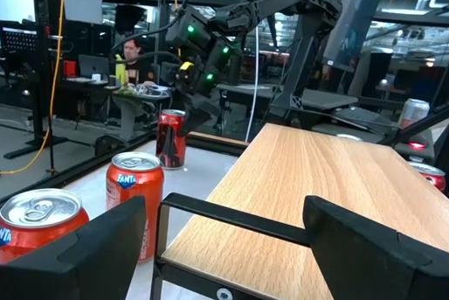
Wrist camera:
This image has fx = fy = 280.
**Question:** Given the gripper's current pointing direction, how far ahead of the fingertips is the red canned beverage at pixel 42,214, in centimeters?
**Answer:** 7.7 cm in the pointing direction.

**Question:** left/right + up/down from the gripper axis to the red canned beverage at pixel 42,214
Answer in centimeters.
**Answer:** Shift 12.1 cm left and 5.1 cm down.

